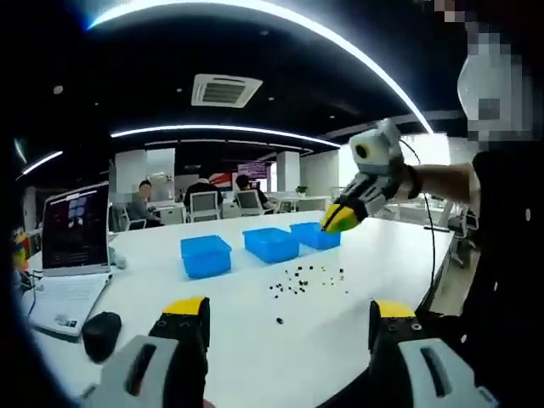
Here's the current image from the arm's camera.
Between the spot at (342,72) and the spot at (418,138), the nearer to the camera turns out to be the spot at (342,72).
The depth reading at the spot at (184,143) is 4.11 m.
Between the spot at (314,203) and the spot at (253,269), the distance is 4.31 m.
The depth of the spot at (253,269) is 0.41 m.
